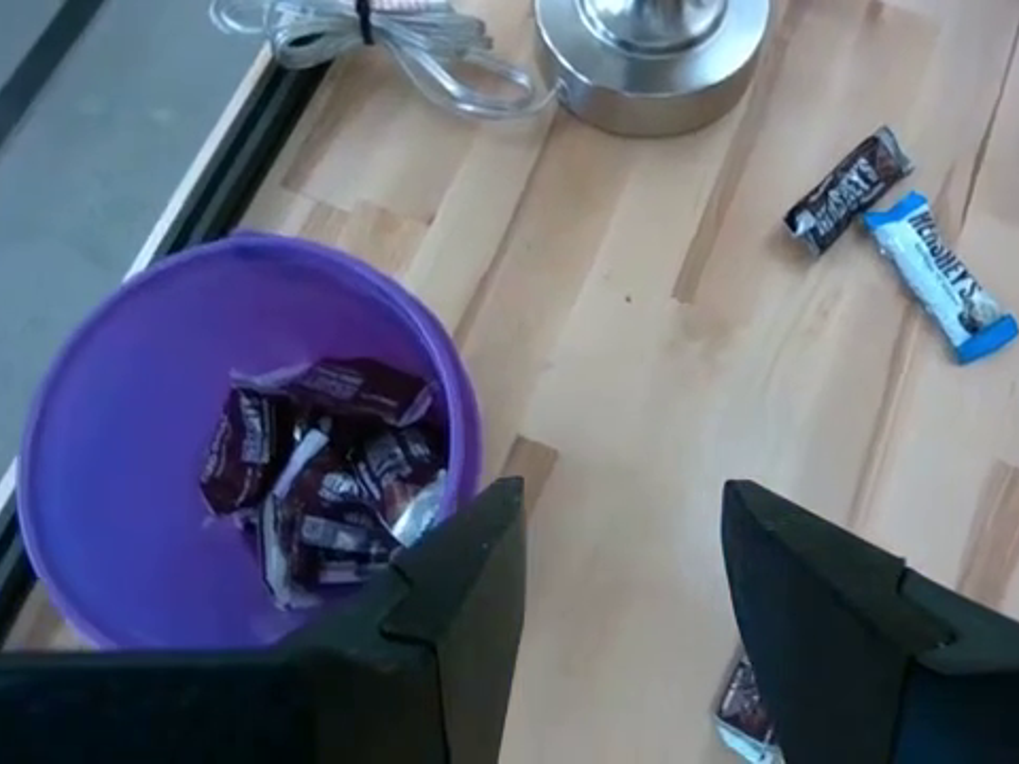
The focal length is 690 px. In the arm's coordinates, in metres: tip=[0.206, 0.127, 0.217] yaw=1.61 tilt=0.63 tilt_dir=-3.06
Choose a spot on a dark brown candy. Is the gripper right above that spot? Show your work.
Dark brown candy: at (877, 166)
Going straight down, the gripper lands at: (603, 560)
Error right in the image ≈ 0.146 m
Error up in the image ≈ 0.198 m
Image right, in the arm's axes = (cos(yaw), sin(yaw)) = (cos(1.61), sin(1.61)) = (-0.039, 0.999)
Image up, in the arm's axes = (-sin(yaw), cos(yaw)) = (-0.999, -0.039)
Move = error right × image right + error up × image up = 0.146 × (-0.039, 0.999) + 0.198 × (-0.999, -0.039) = (-0.203, 0.138) m
Target = tip + move = (0.206, 0.127) + (-0.203, 0.138) = (0.003, 0.265) m
Length of the move = √((-0.203)² + 0.138²) = 0.245 m
Lined up (within 0.02 m)? 0.245 ≥ 0.02, so no
